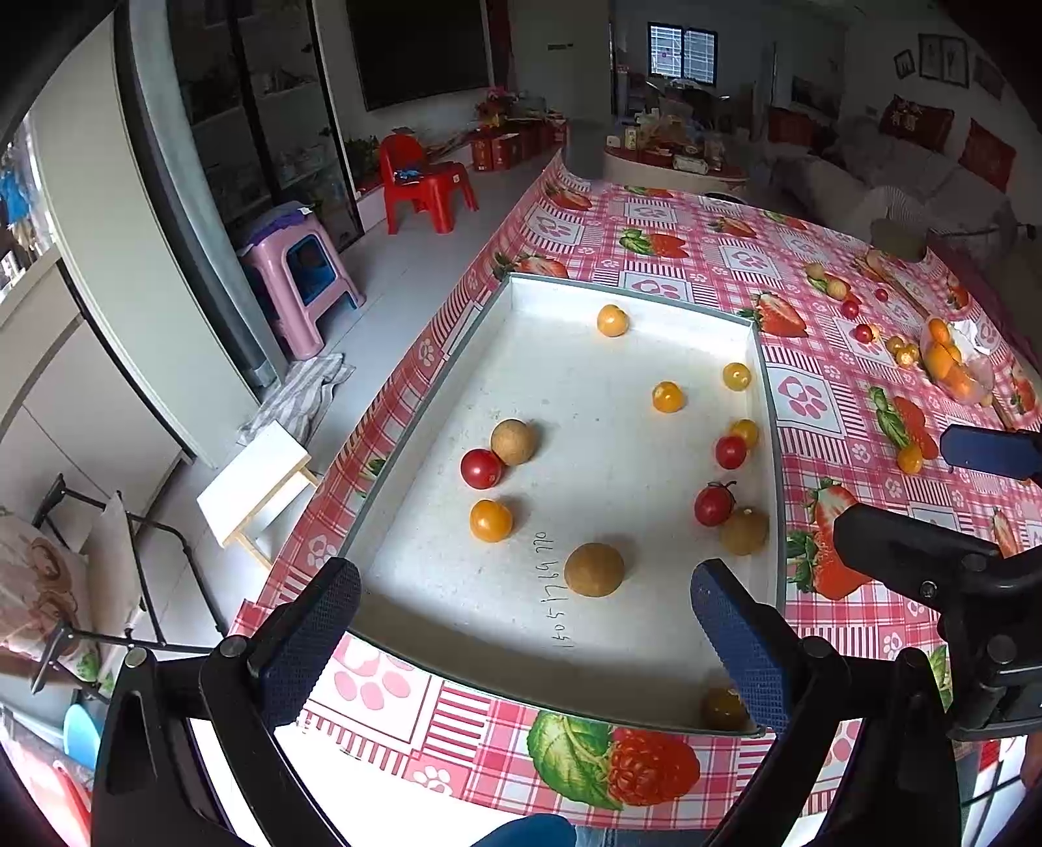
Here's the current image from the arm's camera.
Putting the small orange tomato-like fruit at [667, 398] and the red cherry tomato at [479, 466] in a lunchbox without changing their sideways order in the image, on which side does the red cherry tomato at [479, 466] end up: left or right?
Left.
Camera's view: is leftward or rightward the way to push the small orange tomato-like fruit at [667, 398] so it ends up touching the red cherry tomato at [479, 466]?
Leftward.
